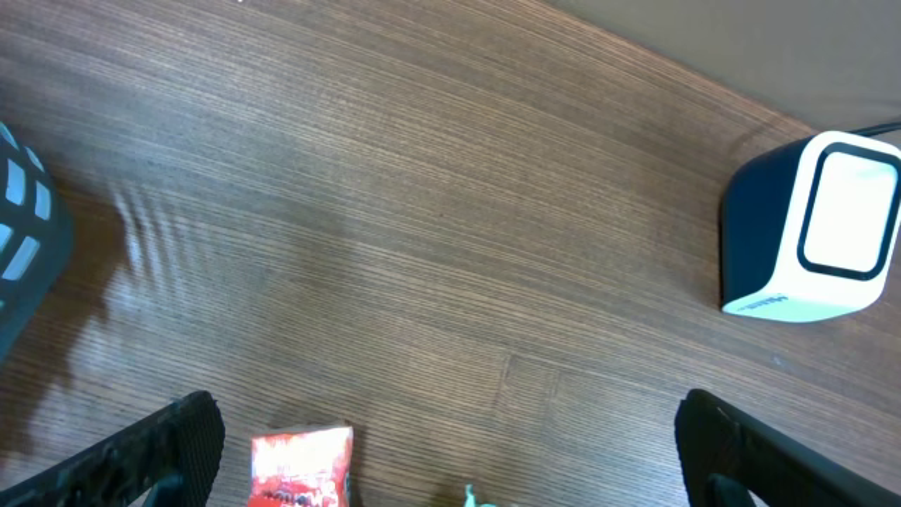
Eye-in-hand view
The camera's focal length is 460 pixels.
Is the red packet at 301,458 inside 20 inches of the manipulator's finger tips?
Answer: Yep.
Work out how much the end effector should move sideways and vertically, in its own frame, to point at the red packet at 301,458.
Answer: Left by 3.0 inches and down by 5.0 inches.
